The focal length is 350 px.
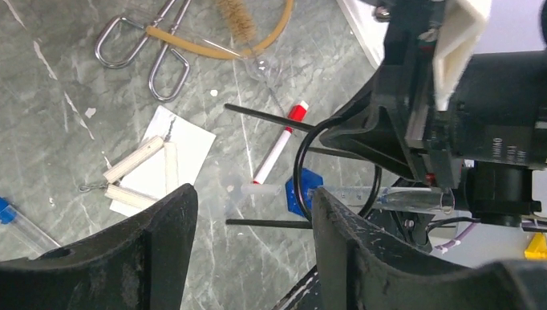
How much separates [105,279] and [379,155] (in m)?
0.20

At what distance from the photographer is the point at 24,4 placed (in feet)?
0.82

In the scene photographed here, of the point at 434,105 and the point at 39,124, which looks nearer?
the point at 434,105

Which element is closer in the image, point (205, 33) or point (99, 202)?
point (99, 202)

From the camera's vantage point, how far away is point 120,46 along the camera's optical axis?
0.29 m

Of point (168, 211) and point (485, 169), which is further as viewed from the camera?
point (485, 169)

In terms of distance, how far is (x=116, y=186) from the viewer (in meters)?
0.28

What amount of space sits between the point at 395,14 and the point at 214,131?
23.2 centimetres

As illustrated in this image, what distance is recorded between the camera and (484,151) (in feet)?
0.56

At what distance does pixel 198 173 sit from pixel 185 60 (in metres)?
0.10

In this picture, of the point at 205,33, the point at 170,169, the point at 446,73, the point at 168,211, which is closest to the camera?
the point at 168,211

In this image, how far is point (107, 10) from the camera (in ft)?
0.93

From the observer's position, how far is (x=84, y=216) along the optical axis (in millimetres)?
267

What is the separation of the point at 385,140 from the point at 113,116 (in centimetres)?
21.4

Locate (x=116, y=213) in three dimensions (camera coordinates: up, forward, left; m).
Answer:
(-0.047, 0.281, 0.128)

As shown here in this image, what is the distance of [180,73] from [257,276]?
21.4 centimetres

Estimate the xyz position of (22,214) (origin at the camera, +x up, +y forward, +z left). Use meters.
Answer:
(-0.043, 0.245, 0.181)

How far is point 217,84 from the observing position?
1.113 feet

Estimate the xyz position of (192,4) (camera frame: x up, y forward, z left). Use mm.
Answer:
(144, 328, 78)

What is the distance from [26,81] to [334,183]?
1.053 feet

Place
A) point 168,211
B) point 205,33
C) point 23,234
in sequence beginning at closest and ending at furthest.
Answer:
point 168,211
point 23,234
point 205,33

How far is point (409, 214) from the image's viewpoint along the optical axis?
1.626ft

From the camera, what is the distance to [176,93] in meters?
0.31
